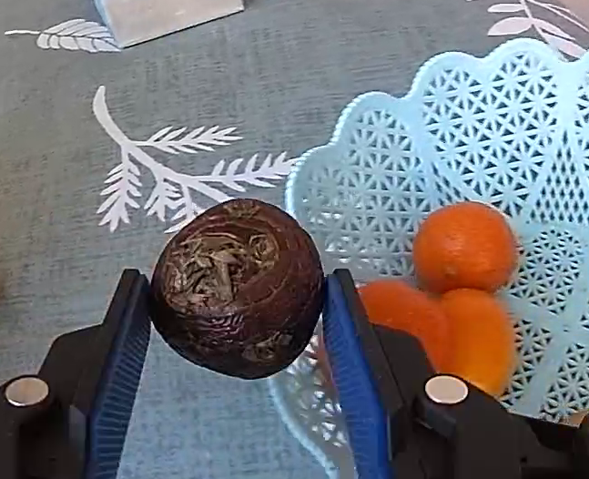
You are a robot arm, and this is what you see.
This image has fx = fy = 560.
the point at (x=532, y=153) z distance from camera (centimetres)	23
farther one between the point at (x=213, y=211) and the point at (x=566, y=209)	point at (x=566, y=209)
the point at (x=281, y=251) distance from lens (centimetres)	12
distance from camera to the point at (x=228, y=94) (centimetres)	30
